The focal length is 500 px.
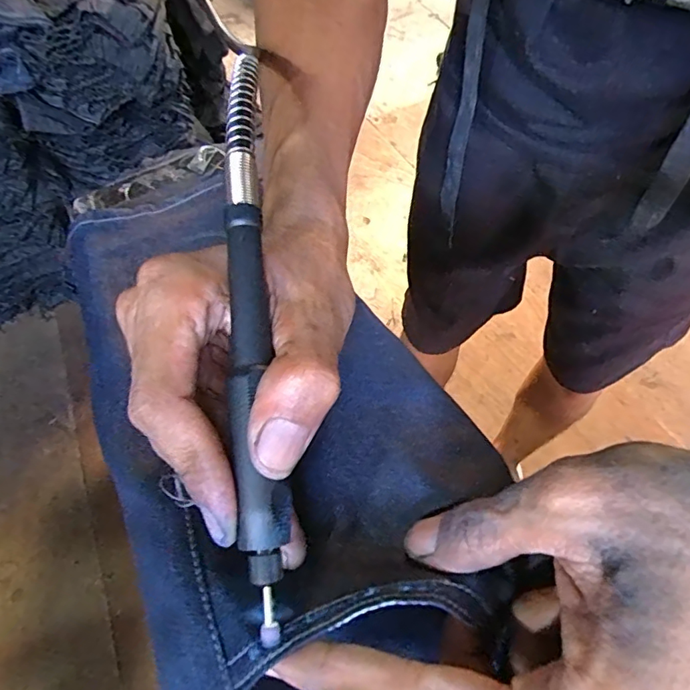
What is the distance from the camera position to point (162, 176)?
1.152 feet

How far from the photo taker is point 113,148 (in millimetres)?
1318

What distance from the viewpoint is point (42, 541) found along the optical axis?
1107mm

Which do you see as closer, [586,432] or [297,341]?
[297,341]

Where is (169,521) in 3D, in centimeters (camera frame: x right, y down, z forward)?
(-6.8, 6.9, 19.6)

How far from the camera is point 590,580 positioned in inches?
5.42

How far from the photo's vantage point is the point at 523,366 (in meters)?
1.317

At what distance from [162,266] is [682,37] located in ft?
1.201

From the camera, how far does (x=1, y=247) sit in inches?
53.36

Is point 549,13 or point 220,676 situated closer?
point 220,676

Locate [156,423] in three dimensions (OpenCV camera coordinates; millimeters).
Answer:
(-58, 24, 156)

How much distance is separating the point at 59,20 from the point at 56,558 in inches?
45.83

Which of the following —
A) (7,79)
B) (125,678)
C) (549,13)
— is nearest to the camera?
(549,13)

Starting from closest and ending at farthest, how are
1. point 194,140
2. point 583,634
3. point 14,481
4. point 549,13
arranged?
point 583,634 → point 549,13 → point 14,481 → point 194,140

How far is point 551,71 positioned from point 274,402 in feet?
1.211

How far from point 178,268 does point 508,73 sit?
0.355 m

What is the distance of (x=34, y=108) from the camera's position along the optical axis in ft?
3.837

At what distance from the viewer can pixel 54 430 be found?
4.267 feet

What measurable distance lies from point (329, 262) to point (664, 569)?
150 millimetres

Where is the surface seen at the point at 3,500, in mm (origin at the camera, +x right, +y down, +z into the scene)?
(-827, 377, 1223)

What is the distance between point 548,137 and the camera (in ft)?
1.462

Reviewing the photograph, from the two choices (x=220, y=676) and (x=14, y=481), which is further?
(x=14, y=481)

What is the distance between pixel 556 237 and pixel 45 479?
1.220m
